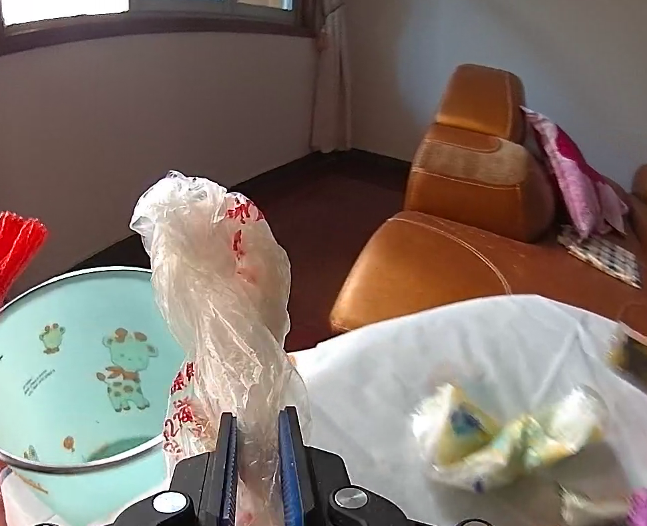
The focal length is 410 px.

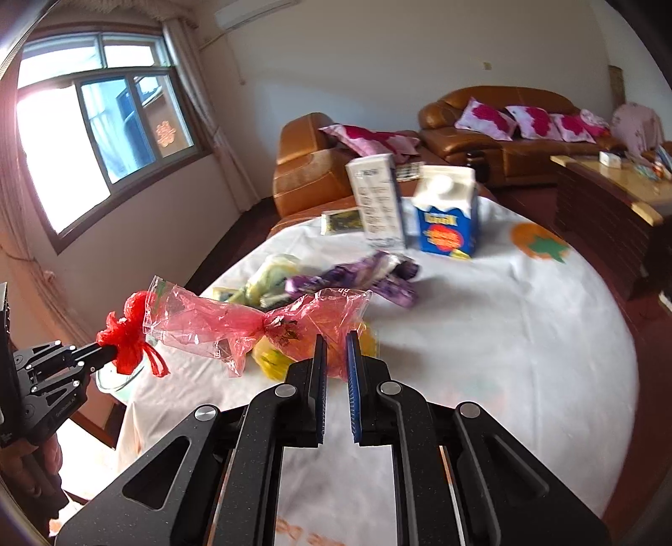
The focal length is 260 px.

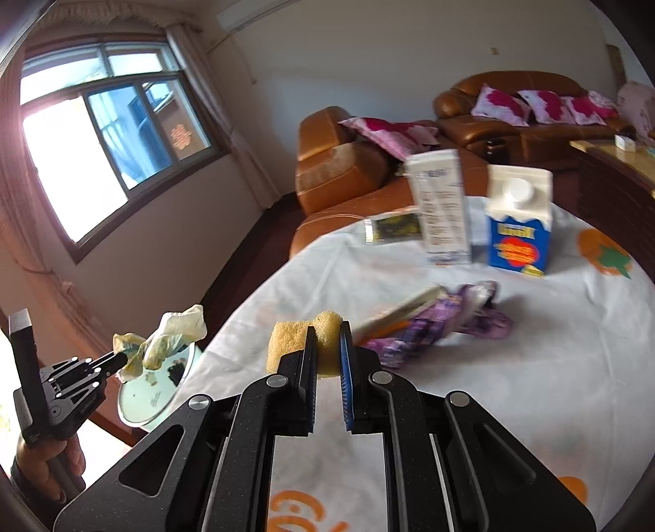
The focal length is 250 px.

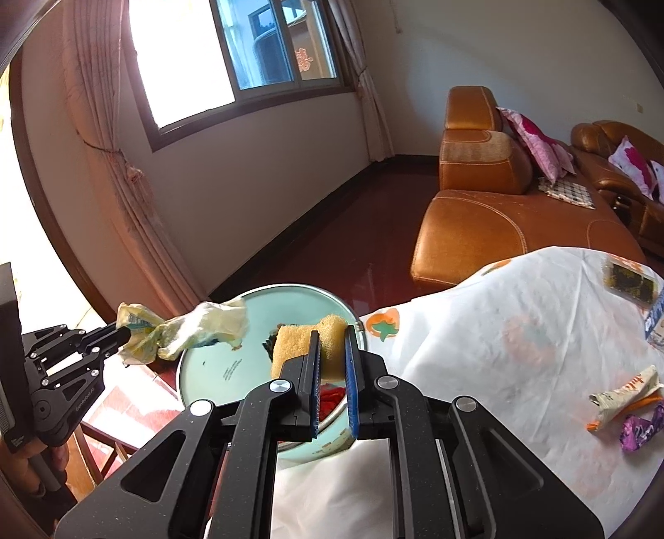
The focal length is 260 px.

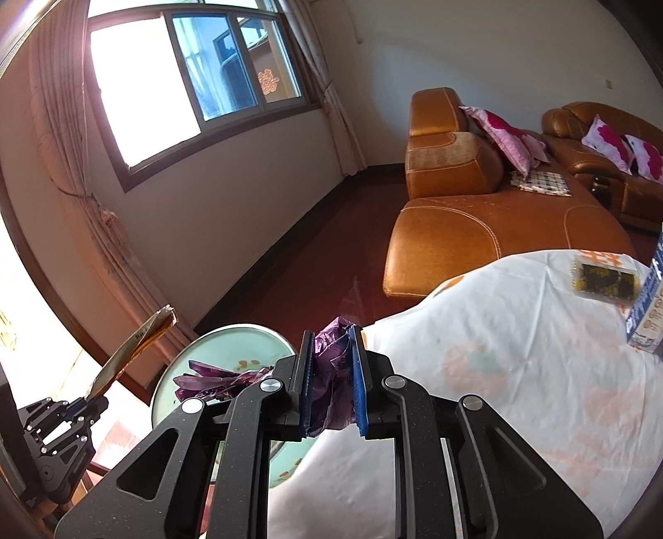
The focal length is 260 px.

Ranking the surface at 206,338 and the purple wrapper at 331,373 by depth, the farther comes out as the surface at 206,338.
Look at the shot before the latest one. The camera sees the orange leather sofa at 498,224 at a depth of 697 mm.
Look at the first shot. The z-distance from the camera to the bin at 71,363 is 351 mm.
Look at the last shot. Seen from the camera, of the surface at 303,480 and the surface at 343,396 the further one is the surface at 303,480.
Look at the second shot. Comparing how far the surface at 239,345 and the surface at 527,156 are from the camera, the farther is the surface at 527,156.
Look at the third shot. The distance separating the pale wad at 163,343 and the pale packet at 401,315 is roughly 243 mm.
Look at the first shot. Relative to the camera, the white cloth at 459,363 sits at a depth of 275 mm.
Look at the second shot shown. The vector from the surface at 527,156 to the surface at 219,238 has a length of 2656 mm.
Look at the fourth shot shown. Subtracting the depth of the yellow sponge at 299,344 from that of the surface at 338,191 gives 1856 mm.
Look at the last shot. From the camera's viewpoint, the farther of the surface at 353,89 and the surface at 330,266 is the surface at 353,89.
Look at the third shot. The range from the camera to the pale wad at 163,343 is 211 mm.
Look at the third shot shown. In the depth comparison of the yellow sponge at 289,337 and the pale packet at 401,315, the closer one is the yellow sponge.
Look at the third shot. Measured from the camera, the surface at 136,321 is 1089 mm away.
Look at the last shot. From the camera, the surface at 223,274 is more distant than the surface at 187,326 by 336 mm.
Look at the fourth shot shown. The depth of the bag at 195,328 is 175 mm.
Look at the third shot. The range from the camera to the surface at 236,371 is 268 mm.
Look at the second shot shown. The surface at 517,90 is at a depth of 1591 mm.
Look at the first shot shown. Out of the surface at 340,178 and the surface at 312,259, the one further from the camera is the surface at 340,178.
